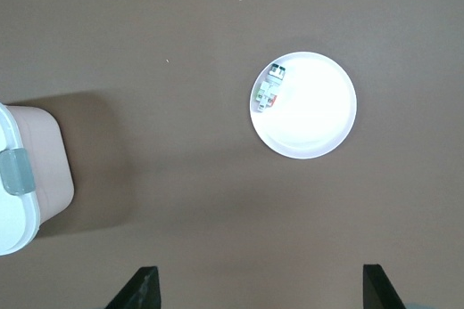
Before I do anything, I need to know how wide the plate at (310, 117) is. No need to be exact.
Answer: Approximately 0.18 m.
